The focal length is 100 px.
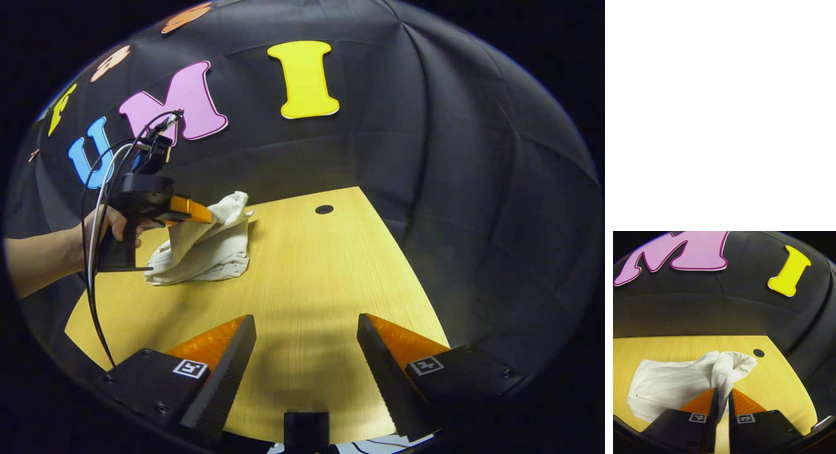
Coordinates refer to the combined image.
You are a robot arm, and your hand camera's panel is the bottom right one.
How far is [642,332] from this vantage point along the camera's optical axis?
0.344 m

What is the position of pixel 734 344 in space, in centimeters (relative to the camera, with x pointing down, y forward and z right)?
(0.9, 45.1, 4.5)

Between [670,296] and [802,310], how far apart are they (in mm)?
568

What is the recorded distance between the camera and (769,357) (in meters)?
0.414

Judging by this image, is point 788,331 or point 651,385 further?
point 788,331

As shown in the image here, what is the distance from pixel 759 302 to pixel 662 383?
0.421 m

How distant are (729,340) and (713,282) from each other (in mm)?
301

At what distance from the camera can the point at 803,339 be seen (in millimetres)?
471

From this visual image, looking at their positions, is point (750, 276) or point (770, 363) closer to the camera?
point (750, 276)

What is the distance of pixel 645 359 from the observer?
30.4 centimetres

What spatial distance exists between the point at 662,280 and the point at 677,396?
0.348m

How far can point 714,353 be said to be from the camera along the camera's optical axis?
320 mm

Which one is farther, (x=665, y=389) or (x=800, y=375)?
(x=800, y=375)

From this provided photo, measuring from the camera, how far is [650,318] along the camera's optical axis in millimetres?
290

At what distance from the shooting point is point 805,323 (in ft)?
1.384

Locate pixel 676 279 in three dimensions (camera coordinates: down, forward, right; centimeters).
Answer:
(-19.8, 19.9, -13.3)

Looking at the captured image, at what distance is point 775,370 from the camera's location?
355 mm
